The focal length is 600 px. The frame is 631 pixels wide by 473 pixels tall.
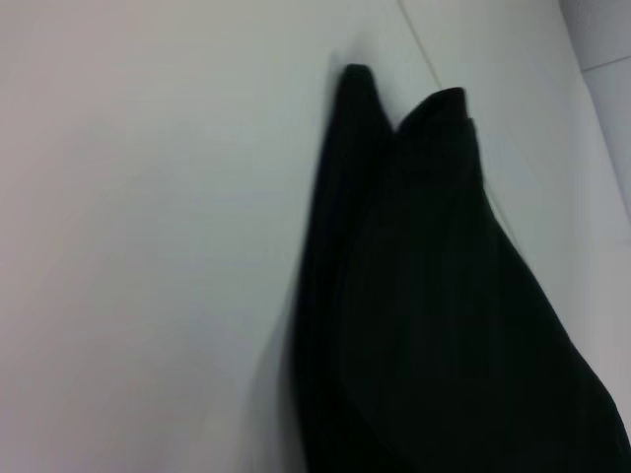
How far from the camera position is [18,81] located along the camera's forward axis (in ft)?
0.439

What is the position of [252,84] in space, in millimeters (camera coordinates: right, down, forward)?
(-19, -54, 209)

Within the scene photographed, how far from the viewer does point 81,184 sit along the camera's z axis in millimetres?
143

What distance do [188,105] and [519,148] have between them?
1.321ft

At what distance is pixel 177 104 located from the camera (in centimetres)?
17.6

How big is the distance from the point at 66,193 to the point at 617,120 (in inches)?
37.75

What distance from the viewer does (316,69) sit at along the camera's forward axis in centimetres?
25.2

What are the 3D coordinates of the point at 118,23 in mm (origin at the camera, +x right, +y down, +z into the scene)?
(-51, -58, 162)

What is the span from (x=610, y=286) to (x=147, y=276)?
0.745 m

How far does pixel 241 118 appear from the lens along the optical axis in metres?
0.200

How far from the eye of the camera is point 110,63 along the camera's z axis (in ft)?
0.516

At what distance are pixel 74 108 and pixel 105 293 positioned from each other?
4.5cm

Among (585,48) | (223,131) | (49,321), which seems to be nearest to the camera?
(49,321)

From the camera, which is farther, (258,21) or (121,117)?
(258,21)

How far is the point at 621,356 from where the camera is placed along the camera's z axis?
28.95 inches

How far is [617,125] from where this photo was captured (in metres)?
0.929

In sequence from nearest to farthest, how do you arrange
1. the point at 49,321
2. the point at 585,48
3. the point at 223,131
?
the point at 49,321 < the point at 223,131 < the point at 585,48

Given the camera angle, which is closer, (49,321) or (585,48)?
(49,321)

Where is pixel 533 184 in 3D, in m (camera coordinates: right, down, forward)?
(0.201, -0.049, 0.539)

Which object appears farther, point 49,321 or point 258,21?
point 258,21

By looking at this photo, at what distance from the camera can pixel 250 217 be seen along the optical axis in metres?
0.197

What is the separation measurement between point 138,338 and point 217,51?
0.098 metres

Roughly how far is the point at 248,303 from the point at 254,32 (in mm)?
98
